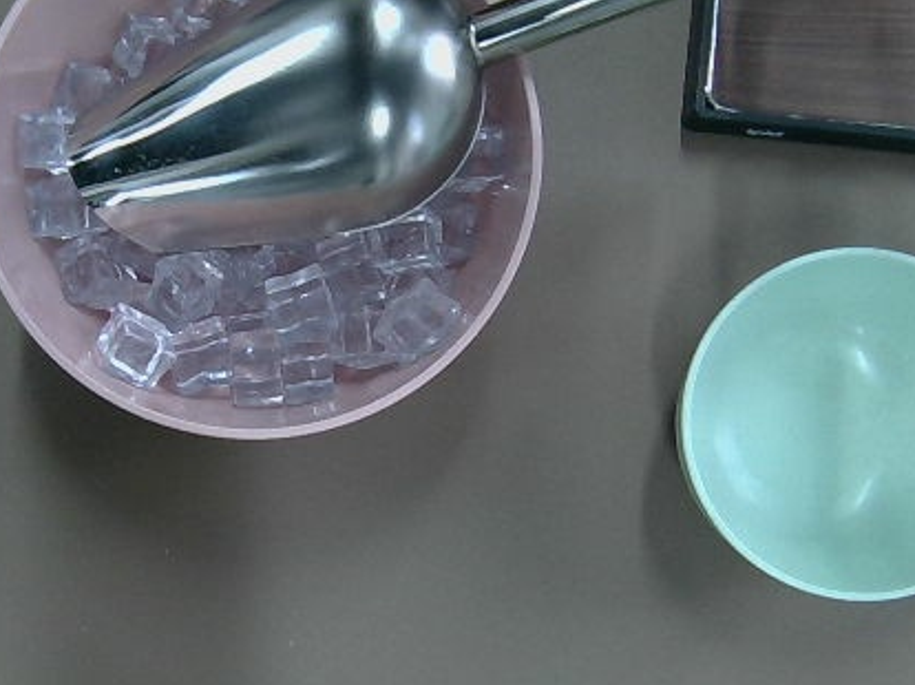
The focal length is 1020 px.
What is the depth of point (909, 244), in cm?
44.5
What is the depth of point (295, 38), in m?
0.338
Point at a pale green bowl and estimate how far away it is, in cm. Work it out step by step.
Location: (858, 401)
Edges: (854, 248), (854, 599)
Size in pixels = 599 - 248 = 351 px
True size ≈ 13.5 cm
Distance = focal length · true size / size in pixels = 1020 · 13.5 / 351 = 39.2 cm
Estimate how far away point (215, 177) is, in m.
0.351
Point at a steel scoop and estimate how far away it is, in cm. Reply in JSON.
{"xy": [312, 120], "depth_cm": 34.0}
